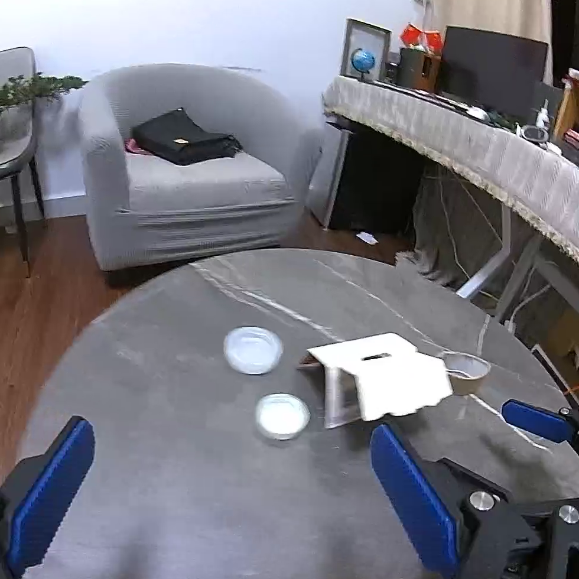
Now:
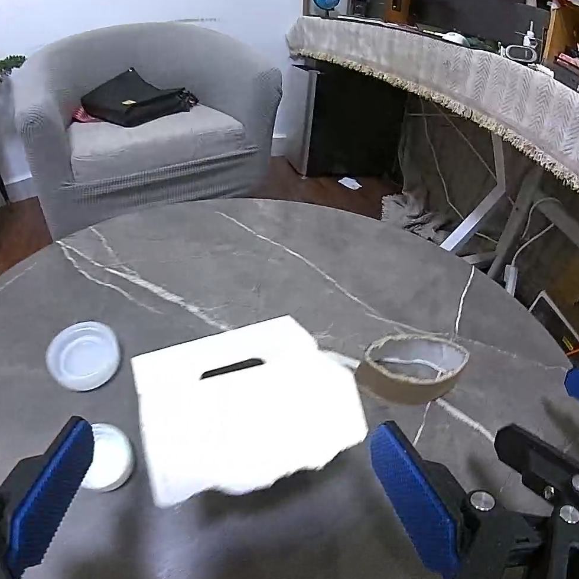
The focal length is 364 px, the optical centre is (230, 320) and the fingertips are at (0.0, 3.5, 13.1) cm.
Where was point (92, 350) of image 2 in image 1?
[258, 346]
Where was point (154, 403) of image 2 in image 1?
[346, 370]
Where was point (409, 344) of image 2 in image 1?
[455, 357]
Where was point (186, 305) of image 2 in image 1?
[312, 323]
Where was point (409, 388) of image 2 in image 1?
[458, 381]
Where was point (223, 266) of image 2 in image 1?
[330, 299]
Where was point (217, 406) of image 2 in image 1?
[377, 376]
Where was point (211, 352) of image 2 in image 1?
[358, 348]
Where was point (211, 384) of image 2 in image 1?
[371, 362]
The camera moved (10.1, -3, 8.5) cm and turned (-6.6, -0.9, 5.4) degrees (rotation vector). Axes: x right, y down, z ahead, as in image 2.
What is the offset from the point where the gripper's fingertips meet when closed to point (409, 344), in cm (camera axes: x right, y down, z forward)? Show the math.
Same point in image 1: (455, 357)
Lens distortion: too large to triangulate
Depth by eye ≈ 18.3 cm
Right of the camera ≈ 9.9 cm
Down from the camera ≈ 1.3 cm
From the fingertips = (right, down, depth) - fingertips = (9.9, 1.3, 18.3) - (0.0, 3.5, 13.1) = (9.9, -2.2, 5.2) cm
Is that point where the fingertips would close? no
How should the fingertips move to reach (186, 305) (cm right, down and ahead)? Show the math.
Same point in image 1: (312, 323)
Lens distortion: small
Corrected for the turn = (312, 323) rotated by (6.6, 0.9, -5.4) degrees = (317, 273)
Disparity in x = 317 - 186 = 131 px
Pixels from centre = 317 - 230 = 87 px
Depth = (focal length * move right - pixels from centre * move ahead) / disparity = (364 * 10.1 - 87 * 8.5) / 131 = (3676.4 - 739.5) / 131 = 2936.9 / 131 = 22.4 cm
Right of the camera = (x - centre x) * depth / focal length = (186 - 230) * 22.4 / 364 = -2.7 cm
Down from the camera = (y - centre y) * depth / focal length = (305 - 320) * 22.4 / 364 = -0.9 cm
From the fingertips = (right, down, depth) - fingertips = (-2.7, -0.9, 22.4) - (0.0, 3.5, 13.1) = (-2.7, -4.4, 9.3) cm
Is that point where the fingertips would close? no
